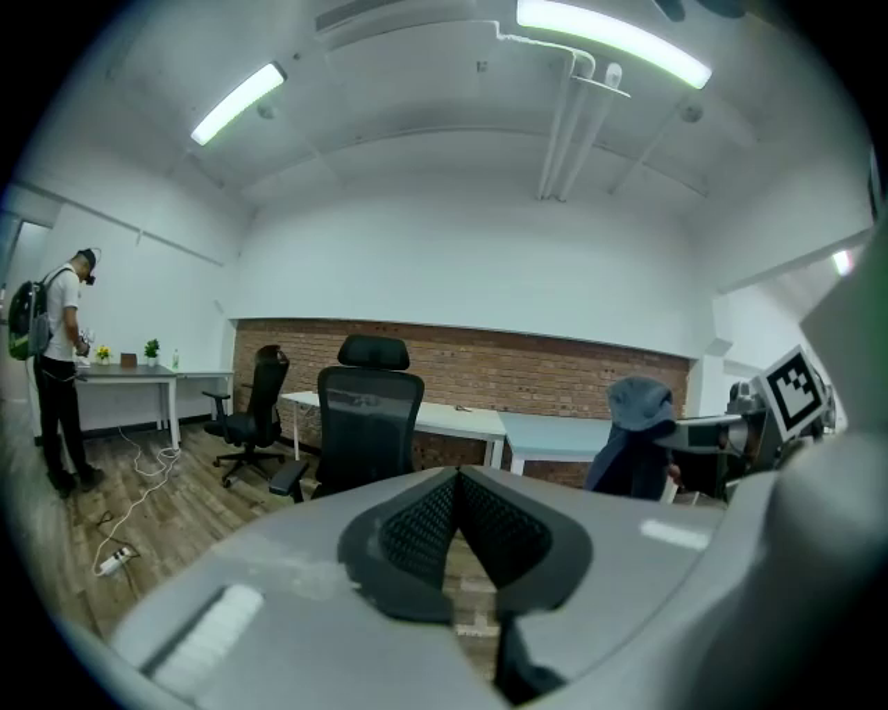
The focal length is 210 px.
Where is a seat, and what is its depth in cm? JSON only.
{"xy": [371, 402], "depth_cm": 94.7}
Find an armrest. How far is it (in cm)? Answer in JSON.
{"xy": [285, 481], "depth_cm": 52.3}
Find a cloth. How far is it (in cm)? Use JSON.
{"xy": [633, 433], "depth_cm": 15.5}
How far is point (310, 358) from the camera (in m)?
1.877
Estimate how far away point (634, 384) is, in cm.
18.9
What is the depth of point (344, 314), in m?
1.704
